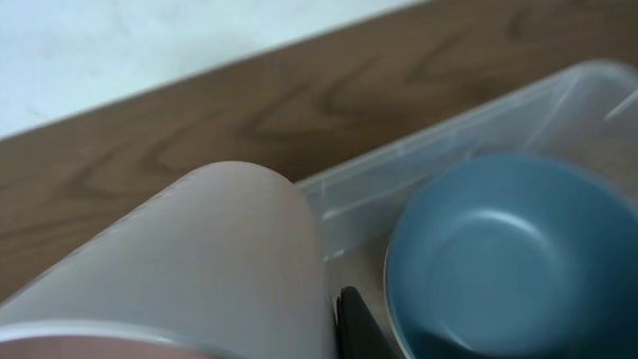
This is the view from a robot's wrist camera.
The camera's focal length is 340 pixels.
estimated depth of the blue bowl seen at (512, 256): 265 mm.
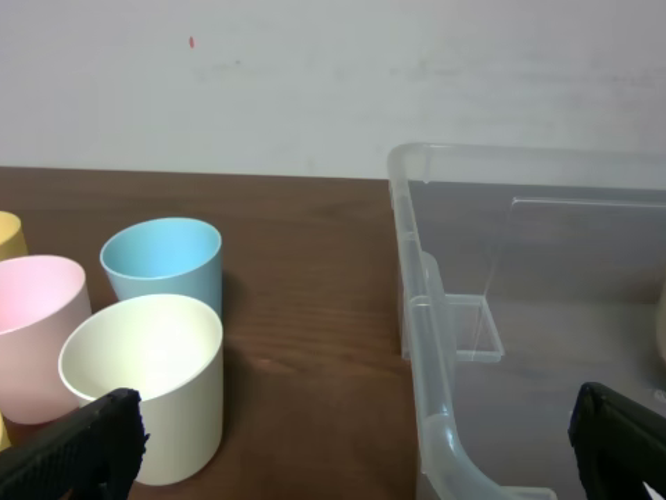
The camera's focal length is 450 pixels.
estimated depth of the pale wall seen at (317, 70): 526 mm.
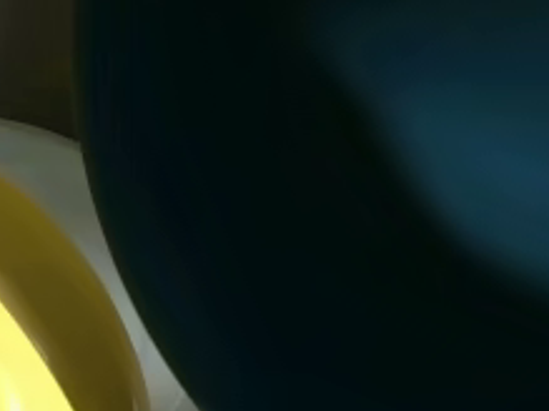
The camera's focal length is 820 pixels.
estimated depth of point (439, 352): 159 mm.
